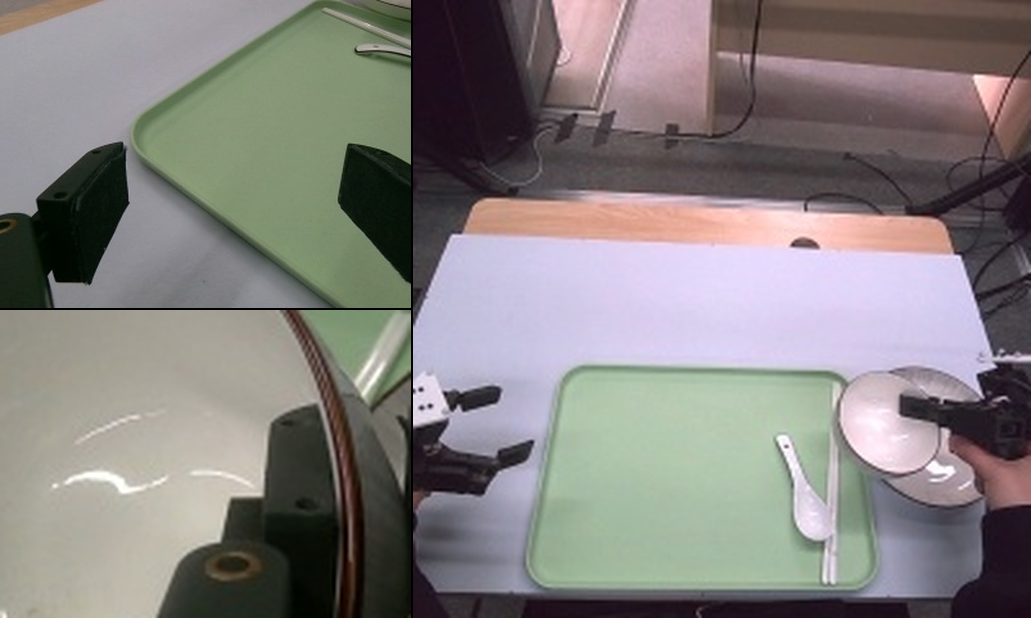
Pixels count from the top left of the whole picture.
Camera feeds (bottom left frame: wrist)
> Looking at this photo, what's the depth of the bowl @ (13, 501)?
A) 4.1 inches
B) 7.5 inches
B
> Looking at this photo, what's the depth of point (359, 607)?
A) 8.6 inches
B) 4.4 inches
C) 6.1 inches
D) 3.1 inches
D
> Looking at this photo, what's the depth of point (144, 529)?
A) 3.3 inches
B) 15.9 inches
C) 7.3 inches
C
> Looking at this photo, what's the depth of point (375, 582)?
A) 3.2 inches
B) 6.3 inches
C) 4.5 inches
A
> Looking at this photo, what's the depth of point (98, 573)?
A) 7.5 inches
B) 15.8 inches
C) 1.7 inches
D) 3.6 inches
A
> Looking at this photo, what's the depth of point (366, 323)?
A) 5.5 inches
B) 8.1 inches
B
